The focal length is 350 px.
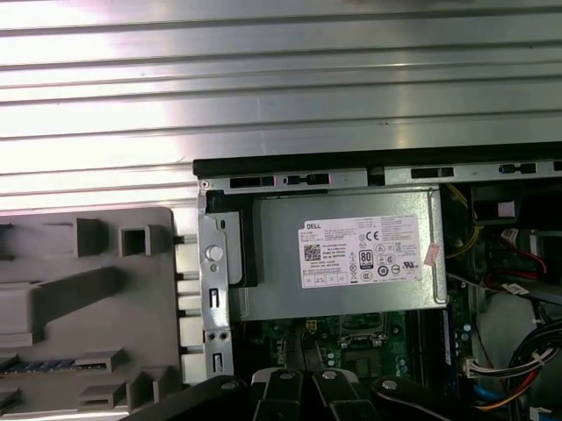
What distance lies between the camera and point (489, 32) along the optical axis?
0.394m

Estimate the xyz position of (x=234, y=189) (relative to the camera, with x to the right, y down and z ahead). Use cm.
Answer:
(-2.9, -1.6, 21.3)

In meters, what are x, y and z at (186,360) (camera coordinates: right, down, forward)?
(-0.102, 0.158, 0.373)

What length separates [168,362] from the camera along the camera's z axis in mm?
368

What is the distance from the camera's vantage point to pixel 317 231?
22.2cm

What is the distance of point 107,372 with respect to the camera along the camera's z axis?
0.342m

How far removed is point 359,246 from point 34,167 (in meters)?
0.365

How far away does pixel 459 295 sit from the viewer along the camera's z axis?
0.363 metres

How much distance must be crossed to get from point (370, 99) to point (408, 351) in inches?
10.87

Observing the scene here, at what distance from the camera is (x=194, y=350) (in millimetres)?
377

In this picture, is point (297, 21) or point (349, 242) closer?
point (349, 242)

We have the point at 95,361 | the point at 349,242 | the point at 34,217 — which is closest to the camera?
the point at 349,242

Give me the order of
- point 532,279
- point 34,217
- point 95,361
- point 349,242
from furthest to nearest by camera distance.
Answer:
point 34,217
point 95,361
point 532,279
point 349,242

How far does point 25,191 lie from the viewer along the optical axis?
0.378m

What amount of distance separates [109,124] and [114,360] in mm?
253

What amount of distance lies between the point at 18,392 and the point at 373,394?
422mm

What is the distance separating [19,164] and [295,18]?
34.8cm

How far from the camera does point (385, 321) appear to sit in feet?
1.172

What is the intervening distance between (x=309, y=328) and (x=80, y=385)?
0.251 meters

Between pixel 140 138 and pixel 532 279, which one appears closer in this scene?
pixel 532 279

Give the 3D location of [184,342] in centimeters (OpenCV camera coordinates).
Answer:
(-10.5, 13.8, 37.4)

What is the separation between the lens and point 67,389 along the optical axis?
364mm

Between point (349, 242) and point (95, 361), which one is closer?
point (349, 242)
